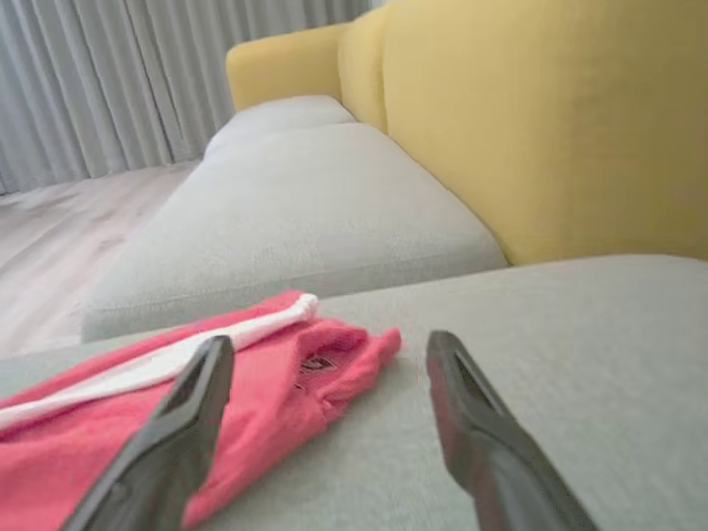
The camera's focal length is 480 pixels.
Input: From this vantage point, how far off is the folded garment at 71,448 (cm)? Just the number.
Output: 20.3
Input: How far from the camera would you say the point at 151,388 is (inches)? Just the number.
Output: 10.7
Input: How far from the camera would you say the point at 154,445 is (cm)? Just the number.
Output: 7.1
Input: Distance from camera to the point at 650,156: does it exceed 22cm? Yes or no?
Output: yes
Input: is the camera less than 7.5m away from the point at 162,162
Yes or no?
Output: yes
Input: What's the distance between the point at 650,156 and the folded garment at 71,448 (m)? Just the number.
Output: 0.569
